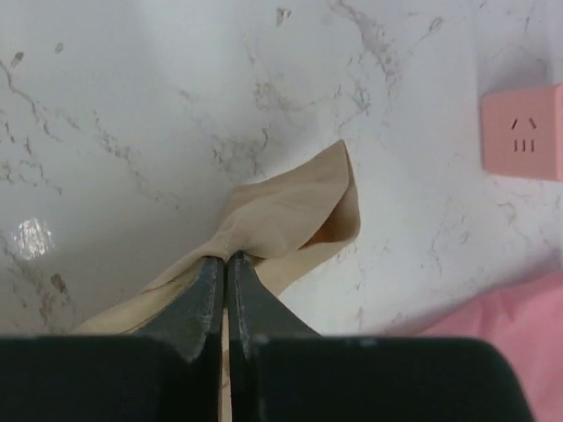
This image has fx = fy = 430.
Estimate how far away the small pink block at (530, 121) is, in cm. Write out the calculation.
Actual span ≈ 5.8 cm
Edge pixels: (530, 88), (530, 178)
Span in pixels = 178 - 88 = 90 px
Depth = focal length * actual span / span in pixels = 430 * 5.8 / 90 = 27.7 cm
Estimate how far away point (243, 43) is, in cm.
27.8
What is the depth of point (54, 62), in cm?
26.3
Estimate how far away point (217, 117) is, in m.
0.282
